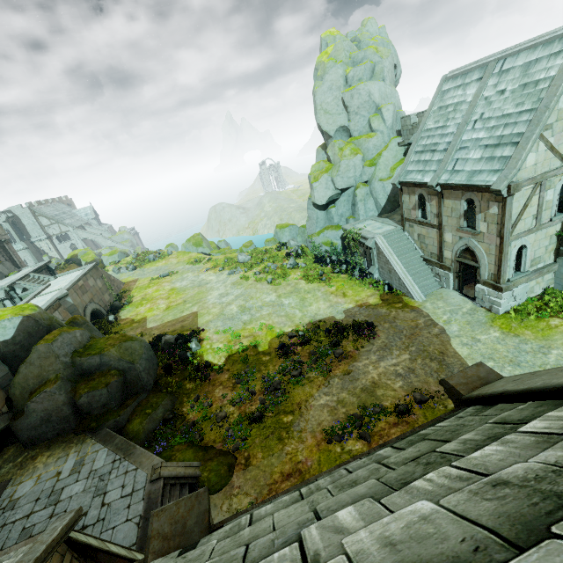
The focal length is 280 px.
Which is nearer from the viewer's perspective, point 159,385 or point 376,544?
point 376,544

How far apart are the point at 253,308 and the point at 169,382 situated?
27.9 ft

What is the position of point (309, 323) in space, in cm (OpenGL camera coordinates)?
(212, -320, -2156)

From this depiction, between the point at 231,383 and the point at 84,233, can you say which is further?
the point at 84,233

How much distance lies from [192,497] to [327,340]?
607 inches

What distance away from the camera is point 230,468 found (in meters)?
12.7

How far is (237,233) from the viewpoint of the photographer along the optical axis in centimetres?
7700

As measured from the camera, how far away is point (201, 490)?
4.13 m

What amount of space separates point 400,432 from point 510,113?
16688mm

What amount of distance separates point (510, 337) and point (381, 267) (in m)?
9.98

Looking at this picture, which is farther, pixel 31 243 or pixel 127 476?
pixel 31 243

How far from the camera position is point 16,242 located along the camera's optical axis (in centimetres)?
6544

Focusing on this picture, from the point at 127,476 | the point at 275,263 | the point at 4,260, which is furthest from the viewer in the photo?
the point at 4,260

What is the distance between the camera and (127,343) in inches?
685

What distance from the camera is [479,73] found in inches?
663

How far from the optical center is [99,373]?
1655 centimetres

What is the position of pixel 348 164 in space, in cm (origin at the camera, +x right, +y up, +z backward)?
(644, 1123, -2692)

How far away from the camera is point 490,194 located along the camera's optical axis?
15.0 metres

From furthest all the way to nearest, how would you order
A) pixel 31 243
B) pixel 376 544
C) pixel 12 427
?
pixel 31 243, pixel 12 427, pixel 376 544

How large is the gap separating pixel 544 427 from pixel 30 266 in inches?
1764

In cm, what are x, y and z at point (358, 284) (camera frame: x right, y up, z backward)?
(661, -26, -2417)

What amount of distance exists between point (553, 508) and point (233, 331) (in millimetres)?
20662

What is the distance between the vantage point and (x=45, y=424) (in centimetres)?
1555
